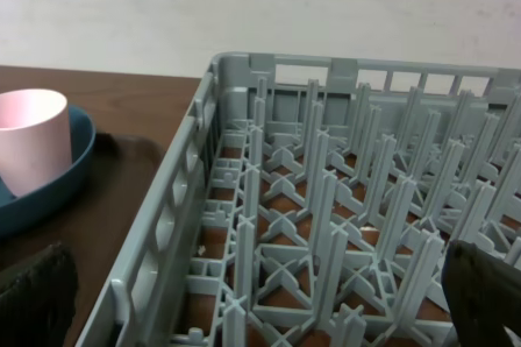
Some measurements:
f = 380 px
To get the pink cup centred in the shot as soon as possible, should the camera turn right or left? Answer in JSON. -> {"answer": "left"}
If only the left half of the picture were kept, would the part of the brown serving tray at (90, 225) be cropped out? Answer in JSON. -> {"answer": "no"}
